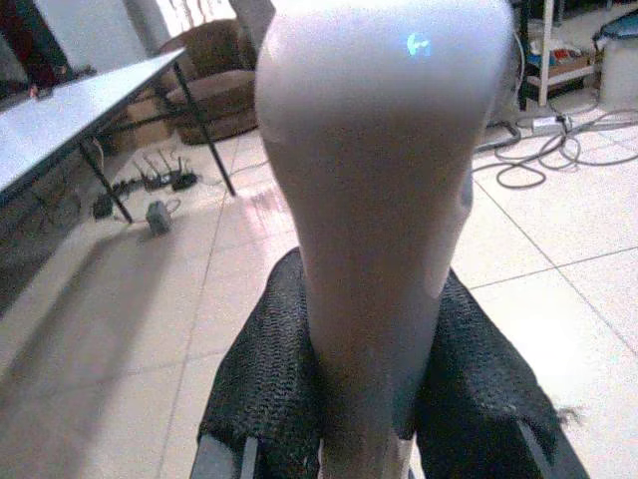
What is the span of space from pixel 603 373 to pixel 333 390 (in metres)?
0.926

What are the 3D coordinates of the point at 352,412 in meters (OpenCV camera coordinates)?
(0.005, 0.027, 0.064)

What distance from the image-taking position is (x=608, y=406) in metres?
0.731

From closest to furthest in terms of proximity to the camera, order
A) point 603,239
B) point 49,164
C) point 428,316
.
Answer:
point 428,316
point 49,164
point 603,239

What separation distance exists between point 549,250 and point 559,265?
0.059 metres

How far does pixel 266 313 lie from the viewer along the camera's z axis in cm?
6.8

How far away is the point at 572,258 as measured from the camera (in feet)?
3.340

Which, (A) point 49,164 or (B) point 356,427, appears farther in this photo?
(A) point 49,164

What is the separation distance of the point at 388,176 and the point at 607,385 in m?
0.916

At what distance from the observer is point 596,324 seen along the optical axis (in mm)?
863

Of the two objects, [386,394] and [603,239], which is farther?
[603,239]

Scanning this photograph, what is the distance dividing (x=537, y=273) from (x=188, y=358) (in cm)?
92.6

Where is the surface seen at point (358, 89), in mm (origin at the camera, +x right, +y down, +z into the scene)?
(5, -23, 61)

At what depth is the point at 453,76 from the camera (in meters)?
0.062

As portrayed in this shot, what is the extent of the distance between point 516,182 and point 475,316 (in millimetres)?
1425

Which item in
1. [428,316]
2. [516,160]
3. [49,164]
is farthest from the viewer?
[516,160]

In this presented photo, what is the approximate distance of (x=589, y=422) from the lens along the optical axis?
717 millimetres

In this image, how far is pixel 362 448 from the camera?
0.071 m

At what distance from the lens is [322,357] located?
0.200 feet

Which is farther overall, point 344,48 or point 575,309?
point 575,309

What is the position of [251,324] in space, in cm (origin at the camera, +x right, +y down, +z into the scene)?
(-1.2, 1.4, 6.9)

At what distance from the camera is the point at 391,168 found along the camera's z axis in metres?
0.064

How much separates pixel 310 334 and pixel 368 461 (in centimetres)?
3.0
